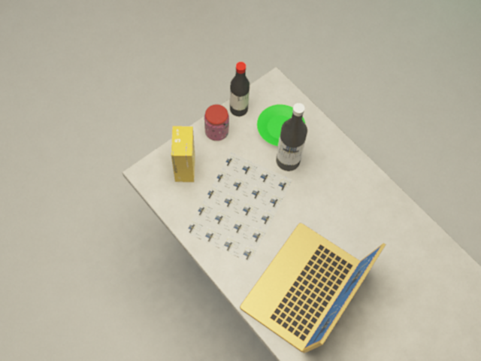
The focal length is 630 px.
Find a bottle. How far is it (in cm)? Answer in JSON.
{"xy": [291, 140], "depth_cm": 176.9}
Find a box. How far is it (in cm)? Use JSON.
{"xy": [183, 153], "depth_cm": 175.9}
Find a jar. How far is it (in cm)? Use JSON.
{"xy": [216, 122], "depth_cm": 188.3}
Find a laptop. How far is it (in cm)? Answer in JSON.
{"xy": [307, 288], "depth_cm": 176.6}
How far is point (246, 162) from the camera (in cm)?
194.8
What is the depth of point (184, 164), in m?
1.805
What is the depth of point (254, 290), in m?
1.759
